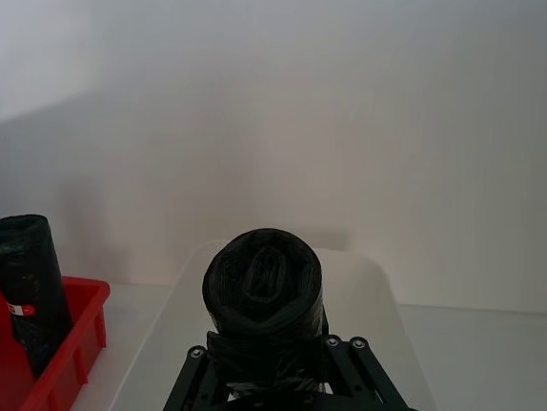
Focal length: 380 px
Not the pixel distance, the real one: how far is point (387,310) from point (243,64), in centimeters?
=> 28.1
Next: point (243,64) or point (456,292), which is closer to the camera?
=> point (243,64)
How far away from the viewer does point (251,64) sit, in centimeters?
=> 39.0
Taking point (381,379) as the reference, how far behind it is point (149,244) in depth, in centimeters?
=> 35.8
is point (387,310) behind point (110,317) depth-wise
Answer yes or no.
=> no
